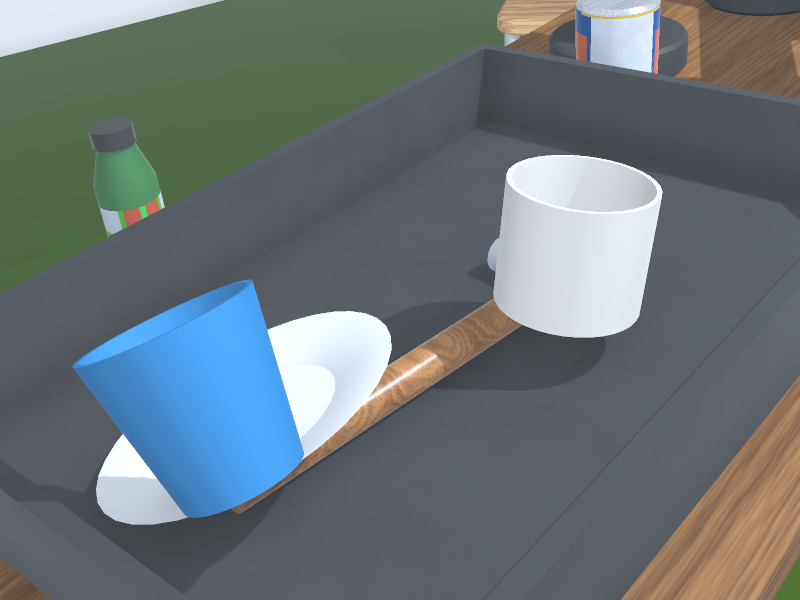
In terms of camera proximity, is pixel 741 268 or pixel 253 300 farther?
pixel 741 268

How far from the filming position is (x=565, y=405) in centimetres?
59.3

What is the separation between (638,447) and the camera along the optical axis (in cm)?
45.2

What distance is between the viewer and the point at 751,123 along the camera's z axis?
776mm

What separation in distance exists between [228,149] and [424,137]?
1.739 m

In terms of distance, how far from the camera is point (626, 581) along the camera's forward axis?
18.62 inches

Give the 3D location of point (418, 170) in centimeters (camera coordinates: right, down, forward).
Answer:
(1.6, -11.4, 88.0)

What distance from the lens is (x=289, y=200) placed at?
0.781m

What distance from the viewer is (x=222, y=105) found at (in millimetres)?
2810

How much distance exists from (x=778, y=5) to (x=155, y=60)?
8.010 feet

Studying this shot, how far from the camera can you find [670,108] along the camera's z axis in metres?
0.817

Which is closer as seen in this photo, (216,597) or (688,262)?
(216,597)

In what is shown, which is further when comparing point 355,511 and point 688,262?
point 688,262

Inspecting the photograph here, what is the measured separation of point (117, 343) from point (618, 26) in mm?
559

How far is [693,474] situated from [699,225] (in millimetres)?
300

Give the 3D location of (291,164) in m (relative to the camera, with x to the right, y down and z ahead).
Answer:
(-0.084, -0.104, 0.771)

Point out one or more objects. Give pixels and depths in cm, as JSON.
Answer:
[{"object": "cup", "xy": [200, 399], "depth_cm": 43.4}]

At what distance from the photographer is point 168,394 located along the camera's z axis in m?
0.431
